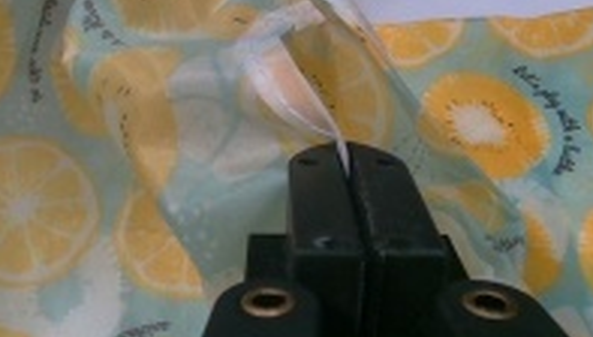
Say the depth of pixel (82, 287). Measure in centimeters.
19.5 centimetres.

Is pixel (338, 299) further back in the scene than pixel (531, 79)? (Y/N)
N.

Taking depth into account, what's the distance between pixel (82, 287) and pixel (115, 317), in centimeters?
1.4 centimetres.

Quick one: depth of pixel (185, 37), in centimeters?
14.2 centimetres.

